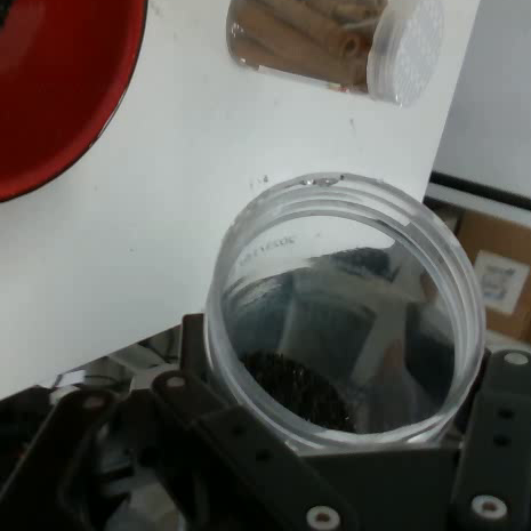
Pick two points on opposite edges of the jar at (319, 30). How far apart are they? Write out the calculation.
Actual size ≈ 13.2 cm
Edge pixels: (228, 12), (438, 54)
Size in pixels = √((438 - 228)² + (54 - 12)²) = 214 px
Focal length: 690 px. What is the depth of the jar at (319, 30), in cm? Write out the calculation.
Depth = focal length · actual size / size in pixels = 690 · 13.2 / 214 = 42.6 cm
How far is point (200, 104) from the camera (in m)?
0.451
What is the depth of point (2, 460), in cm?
75.1
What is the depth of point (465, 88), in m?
1.143
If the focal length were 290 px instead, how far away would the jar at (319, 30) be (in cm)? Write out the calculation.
Depth = focal length · actual size / size in pixels = 290 · 13.2 / 214 = 17.9 cm
